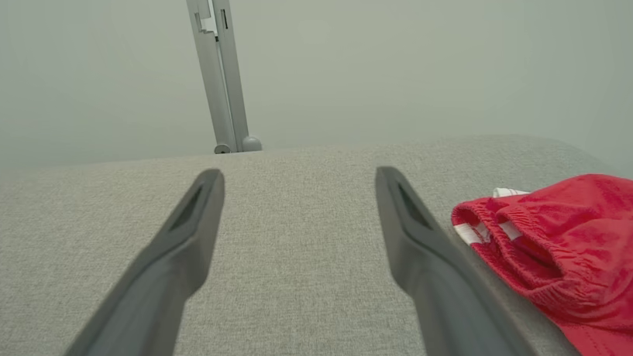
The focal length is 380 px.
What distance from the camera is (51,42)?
653 mm

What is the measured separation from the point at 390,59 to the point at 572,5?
32.5 cm

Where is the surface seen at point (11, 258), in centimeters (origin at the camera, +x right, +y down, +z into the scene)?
(-26.4, 7.1, 31.2)

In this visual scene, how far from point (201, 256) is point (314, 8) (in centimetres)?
65.9

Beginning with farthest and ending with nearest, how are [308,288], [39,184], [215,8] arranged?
[215,8]
[39,184]
[308,288]

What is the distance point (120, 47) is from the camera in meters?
0.665

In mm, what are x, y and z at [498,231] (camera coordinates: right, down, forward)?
(129, 38, 287)

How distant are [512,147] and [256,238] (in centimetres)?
32.8

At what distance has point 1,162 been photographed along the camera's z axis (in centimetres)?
77.4

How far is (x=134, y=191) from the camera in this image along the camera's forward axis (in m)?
0.402

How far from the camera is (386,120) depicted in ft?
2.560

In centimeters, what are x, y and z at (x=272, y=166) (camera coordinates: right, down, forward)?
(-5.1, -1.4, 44.0)

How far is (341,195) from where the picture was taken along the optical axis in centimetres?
37.8

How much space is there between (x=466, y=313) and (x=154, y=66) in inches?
29.03

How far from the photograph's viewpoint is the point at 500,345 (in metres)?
0.065

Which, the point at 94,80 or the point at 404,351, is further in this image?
the point at 94,80

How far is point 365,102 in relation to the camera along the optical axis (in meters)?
0.758

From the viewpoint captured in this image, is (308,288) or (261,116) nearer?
(308,288)

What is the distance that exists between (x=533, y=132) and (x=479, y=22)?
0.265 metres

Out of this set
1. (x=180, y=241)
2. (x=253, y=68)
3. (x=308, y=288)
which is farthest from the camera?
(x=253, y=68)

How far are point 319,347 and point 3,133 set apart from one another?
84.8 cm

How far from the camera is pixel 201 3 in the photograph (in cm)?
64.0

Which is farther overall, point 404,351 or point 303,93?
point 303,93
